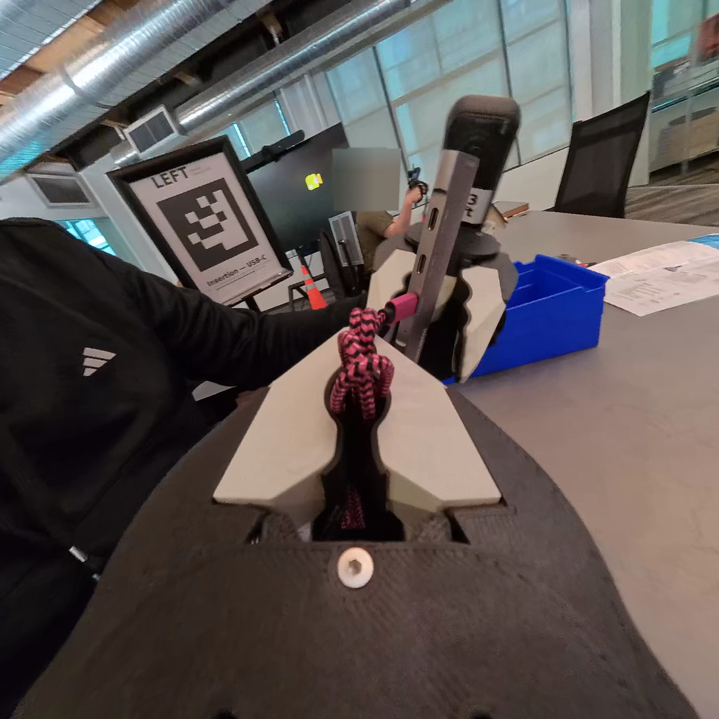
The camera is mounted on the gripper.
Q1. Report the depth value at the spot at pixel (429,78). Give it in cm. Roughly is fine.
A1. 406 cm from the camera.

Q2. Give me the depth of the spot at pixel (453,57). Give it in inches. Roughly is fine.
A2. Around 155 in.

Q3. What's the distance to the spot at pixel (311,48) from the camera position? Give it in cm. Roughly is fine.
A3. About 345 cm from the camera.

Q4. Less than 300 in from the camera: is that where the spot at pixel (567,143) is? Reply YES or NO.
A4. YES

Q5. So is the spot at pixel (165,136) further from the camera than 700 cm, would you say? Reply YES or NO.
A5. NO

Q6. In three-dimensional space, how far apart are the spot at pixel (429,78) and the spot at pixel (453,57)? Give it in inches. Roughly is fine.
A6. Roughly 14 in.

